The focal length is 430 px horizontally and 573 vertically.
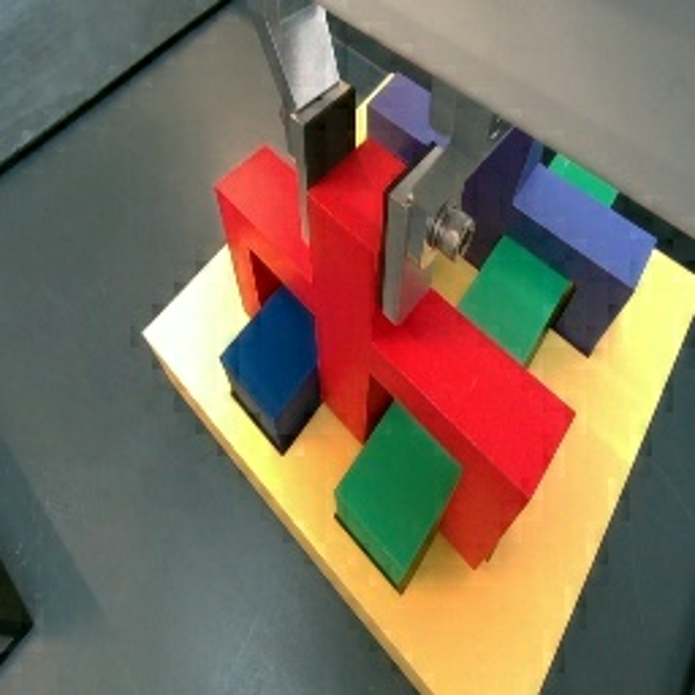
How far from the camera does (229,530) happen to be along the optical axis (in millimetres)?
248

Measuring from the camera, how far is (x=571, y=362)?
0.22m

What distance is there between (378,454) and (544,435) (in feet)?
0.21

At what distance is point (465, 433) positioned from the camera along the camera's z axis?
0.436 ft

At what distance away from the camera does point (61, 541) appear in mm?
247

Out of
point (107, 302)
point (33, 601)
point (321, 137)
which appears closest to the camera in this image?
point (321, 137)

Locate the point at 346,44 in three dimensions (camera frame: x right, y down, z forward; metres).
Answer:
(0.006, -0.225, 0.417)

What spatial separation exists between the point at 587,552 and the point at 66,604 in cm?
27.1

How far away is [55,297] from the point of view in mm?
312

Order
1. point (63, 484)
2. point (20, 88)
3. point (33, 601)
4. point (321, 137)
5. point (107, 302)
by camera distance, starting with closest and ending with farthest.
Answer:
point (321, 137)
point (33, 601)
point (63, 484)
point (107, 302)
point (20, 88)

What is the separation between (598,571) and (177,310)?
0.863ft

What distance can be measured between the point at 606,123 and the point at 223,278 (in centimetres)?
21.7

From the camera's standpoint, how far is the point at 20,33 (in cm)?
36.1

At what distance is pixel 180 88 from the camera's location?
0.40 m

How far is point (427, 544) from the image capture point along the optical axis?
0.586ft

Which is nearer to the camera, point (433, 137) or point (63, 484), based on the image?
point (433, 137)

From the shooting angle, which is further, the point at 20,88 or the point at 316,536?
the point at 20,88

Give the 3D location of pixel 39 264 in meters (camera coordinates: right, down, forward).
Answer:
(-0.232, -0.048, 0.324)

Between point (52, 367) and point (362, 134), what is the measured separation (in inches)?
9.67

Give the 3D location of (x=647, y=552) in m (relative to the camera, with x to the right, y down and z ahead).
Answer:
(0.176, 0.088, 0.240)

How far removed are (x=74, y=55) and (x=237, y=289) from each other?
284mm

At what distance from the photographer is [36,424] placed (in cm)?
27.5

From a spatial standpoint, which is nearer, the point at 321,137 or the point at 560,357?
the point at 321,137
